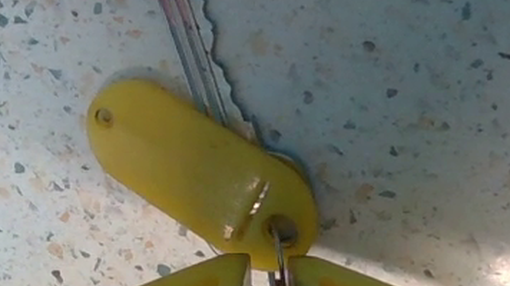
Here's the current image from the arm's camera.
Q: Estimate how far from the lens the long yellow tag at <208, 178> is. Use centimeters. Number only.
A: 10.0
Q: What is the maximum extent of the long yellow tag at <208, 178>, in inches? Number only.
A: 1.9
